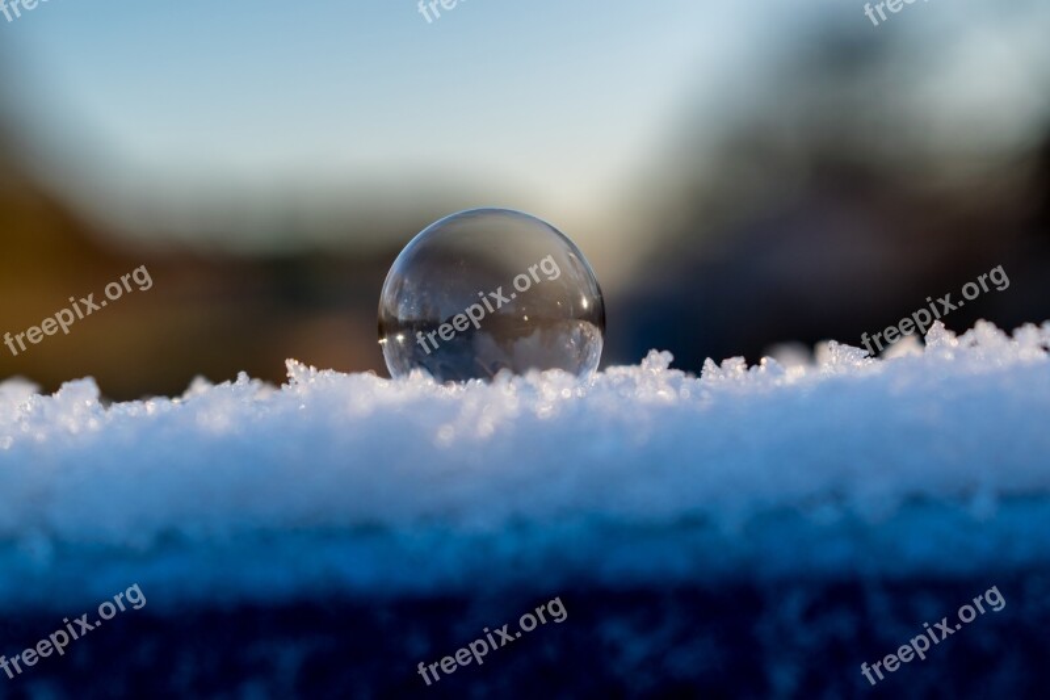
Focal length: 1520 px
Comparing the transparent sphere and pixel (945,405), the smaller distance from the camera belongs to pixel (945,405).
The actual distance between pixel (945,405) and pixel (603,535) is close to 0.041 m.
The distance between the lens and pixel (904,402) is 0.170 m.
In camera coordinates, pixel (399,574) has a depth of 0.165 m.
The range from the camera to pixel (603,535) is 0.164 m.
Measured in 3D, the distance from pixel (904,402) to the transparent sphere located at (490,301) is 0.113 m.
